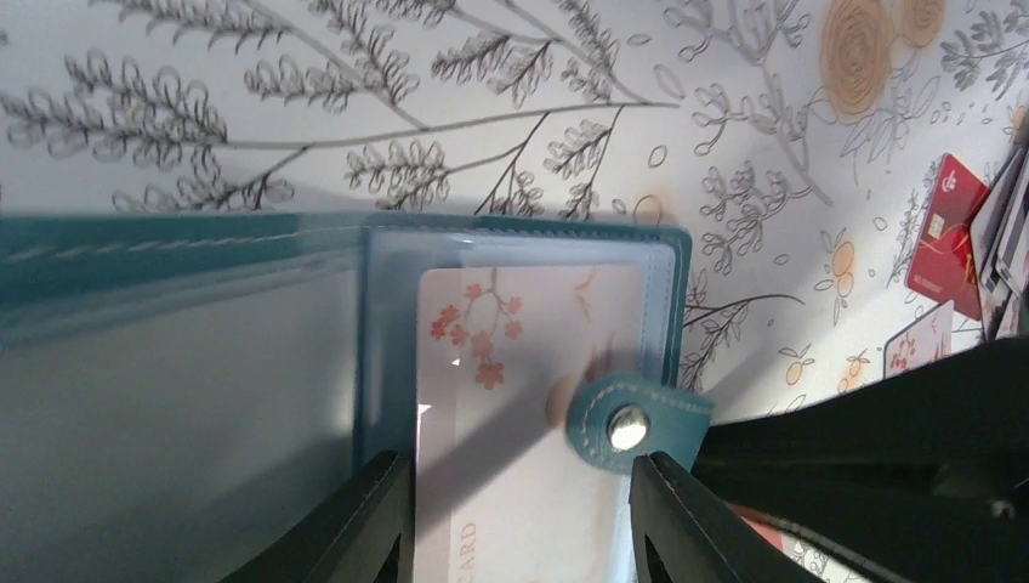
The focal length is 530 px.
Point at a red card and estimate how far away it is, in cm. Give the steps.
Location: (941, 273)
Endpoints: (942, 302), (978, 179)
Span in pixels = √((978 − 942)² + (302 − 179)²) = 128 px
Physical span ≈ 5.3 cm
Depth = focal length × physical span ÷ span in pixels = 530 × 5.3 ÷ 128 = 21.9 cm
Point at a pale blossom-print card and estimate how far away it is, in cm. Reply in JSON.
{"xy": [530, 330], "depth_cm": 11.1}
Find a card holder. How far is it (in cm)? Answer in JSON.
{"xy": [209, 343], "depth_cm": 8.5}
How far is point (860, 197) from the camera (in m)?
0.176
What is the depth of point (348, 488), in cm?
7.5
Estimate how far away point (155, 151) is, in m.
0.077
